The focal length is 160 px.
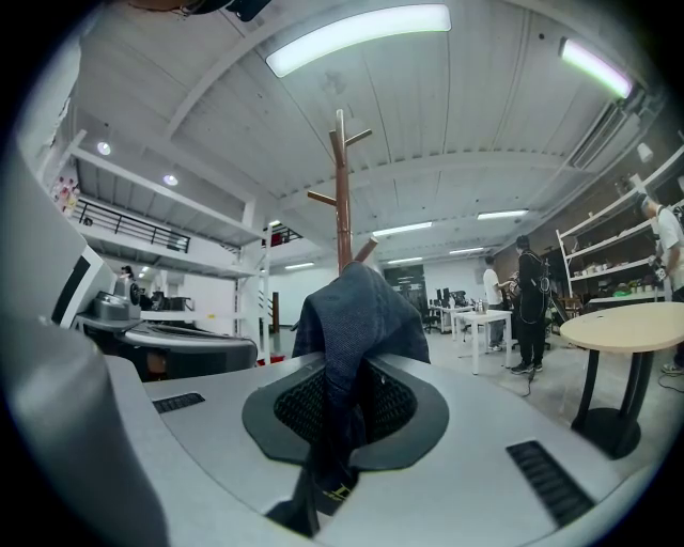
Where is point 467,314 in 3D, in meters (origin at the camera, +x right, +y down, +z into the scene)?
(1.829, 0.647, 2.106)

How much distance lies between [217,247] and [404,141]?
4.59 m

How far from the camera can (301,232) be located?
3.22m

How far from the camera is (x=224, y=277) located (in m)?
1.61

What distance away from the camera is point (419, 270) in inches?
185.96

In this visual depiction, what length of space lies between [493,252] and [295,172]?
5616 millimetres

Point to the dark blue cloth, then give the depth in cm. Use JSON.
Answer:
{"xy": [358, 322], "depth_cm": 9.7}

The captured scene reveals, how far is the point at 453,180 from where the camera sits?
2.11 m

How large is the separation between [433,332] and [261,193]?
5.21 meters

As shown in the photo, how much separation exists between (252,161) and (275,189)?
626 mm

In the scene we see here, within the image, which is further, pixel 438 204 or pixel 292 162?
pixel 438 204

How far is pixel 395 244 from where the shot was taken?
4.64 meters

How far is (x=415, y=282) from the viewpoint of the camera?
475.8 centimetres

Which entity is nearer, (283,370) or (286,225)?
(283,370)

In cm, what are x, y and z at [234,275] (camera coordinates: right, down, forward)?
(-119.7, 2.9, 151.1)

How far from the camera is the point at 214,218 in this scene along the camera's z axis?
1122 mm

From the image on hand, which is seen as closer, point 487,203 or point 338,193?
point 338,193

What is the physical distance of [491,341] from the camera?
7.002 ft
